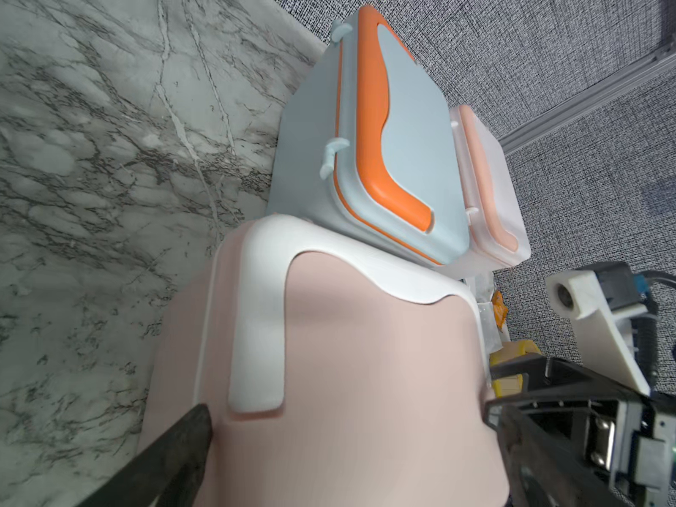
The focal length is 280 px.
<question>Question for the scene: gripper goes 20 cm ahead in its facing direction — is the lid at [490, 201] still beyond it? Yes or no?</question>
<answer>yes</answer>
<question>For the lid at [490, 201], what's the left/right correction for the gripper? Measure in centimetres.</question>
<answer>Roughly 17.8 cm to the right for the lid at [490, 201].</answer>
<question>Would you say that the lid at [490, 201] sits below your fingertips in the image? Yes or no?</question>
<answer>No.</answer>
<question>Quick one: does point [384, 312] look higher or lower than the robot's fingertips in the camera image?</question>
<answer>In the camera image, point [384, 312] appears higher than the robot's fingertips.</answer>
